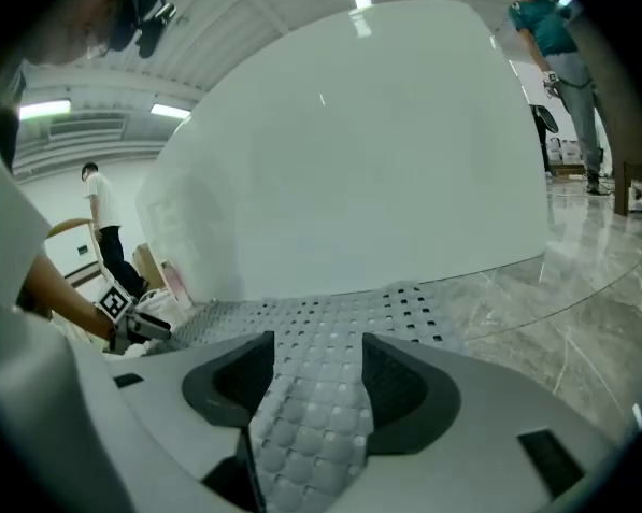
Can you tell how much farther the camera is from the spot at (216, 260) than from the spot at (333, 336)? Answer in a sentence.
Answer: I'd say 17.8 centimeters.
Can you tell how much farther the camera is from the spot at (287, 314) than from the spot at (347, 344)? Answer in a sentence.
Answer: I'd say 11.4 centimeters.
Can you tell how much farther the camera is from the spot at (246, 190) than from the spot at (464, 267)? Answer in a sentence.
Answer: I'd say 6.6 centimeters.
